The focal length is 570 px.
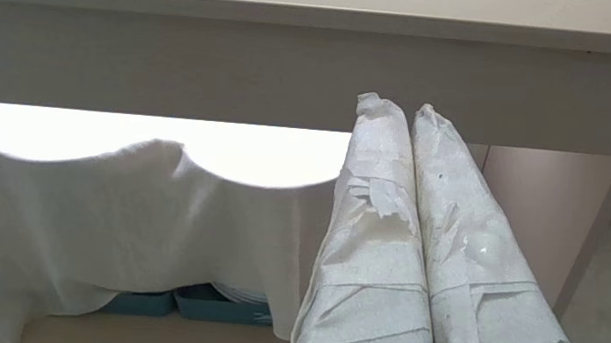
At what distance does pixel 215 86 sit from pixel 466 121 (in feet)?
0.623

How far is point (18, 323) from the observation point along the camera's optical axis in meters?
0.744

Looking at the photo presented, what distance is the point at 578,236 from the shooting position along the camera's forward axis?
500mm

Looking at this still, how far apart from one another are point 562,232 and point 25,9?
1.622ft

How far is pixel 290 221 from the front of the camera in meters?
0.619

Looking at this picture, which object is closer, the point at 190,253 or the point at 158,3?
the point at 158,3

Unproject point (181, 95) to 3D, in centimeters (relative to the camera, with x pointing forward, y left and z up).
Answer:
(43.5, 9.3, 5.7)

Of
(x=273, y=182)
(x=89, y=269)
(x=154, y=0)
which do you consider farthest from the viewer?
(x=89, y=269)

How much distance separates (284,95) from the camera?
42.4cm

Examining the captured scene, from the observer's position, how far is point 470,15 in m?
0.367

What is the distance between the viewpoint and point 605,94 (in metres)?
0.393

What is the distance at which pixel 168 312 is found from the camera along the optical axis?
77.1 cm

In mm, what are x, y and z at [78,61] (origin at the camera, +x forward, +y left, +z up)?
(424, 164, 80)

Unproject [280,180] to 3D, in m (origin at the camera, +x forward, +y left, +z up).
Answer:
(0.613, 0.026, -0.010)

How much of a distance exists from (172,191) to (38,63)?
248mm

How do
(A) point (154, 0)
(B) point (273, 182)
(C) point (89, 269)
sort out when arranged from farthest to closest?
(C) point (89, 269) → (B) point (273, 182) → (A) point (154, 0)

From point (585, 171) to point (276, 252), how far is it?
335mm

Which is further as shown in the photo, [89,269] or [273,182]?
[89,269]

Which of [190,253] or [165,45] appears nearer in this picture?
[165,45]

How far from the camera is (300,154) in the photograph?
63.7cm

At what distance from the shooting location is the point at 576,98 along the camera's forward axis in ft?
1.304

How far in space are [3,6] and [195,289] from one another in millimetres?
453

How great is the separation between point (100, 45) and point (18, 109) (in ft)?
1.094
